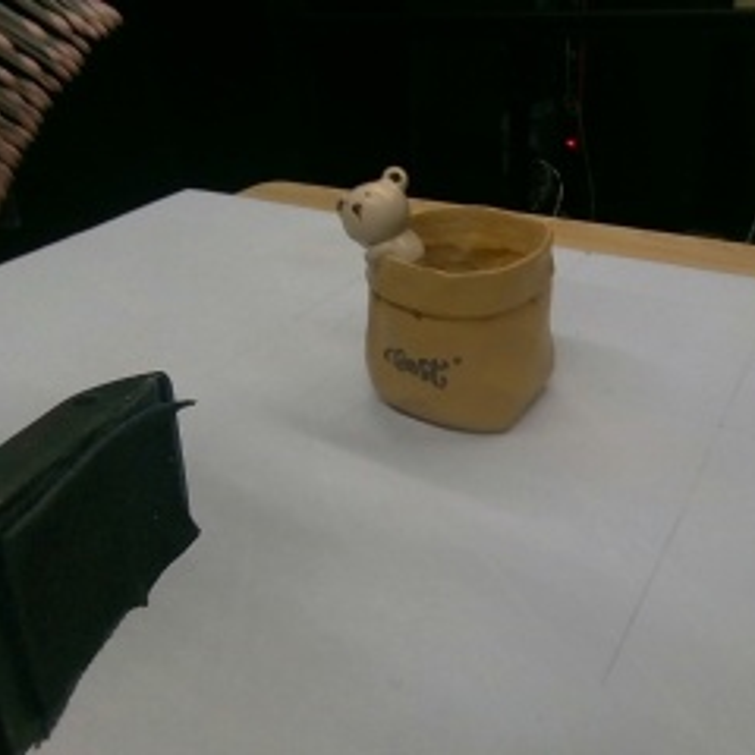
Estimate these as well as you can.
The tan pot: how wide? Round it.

Roughly 7 cm.

